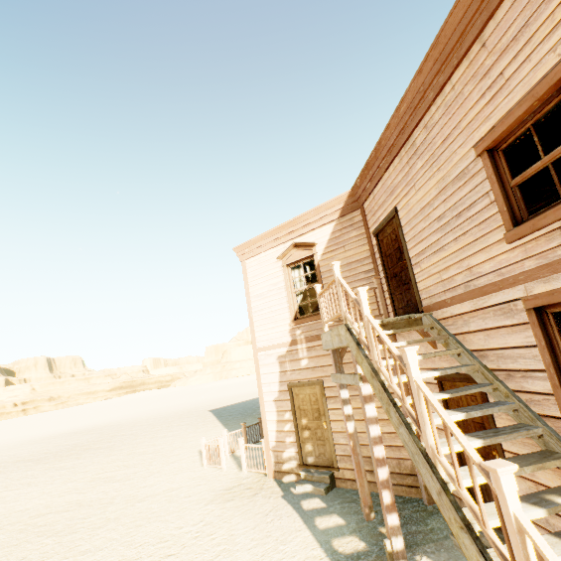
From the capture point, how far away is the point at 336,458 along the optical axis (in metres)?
7.84

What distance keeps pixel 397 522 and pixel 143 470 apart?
1070 centimetres

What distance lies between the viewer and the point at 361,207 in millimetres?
7956

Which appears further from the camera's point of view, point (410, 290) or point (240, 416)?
point (240, 416)

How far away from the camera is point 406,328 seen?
5196 mm

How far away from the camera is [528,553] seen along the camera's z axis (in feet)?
7.11

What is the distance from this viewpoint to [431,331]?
5.38 metres

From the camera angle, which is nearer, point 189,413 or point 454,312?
point 454,312

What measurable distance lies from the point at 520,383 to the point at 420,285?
2301 mm

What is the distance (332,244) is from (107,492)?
1044 cm

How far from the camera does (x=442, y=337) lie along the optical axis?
4945 millimetres

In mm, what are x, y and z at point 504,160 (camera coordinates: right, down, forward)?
(2715, -1451, 3858)

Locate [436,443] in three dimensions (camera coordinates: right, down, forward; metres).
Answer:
(1.54, 1.61, 3.12)

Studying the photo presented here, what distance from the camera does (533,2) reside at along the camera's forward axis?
3.22 meters

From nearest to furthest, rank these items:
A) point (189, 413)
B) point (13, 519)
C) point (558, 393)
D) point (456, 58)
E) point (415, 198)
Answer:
point (558, 393), point (456, 58), point (415, 198), point (13, 519), point (189, 413)

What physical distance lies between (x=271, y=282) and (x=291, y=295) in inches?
33.9

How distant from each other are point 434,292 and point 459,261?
857 millimetres

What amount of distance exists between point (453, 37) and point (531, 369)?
14.1ft

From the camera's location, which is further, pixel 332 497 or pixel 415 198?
pixel 332 497

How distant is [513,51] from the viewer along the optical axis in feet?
11.5

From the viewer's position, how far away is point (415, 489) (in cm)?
665

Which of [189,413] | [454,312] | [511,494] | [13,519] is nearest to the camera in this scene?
[511,494]

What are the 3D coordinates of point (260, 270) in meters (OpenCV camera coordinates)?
(-0.62, -0.31, 10.13)
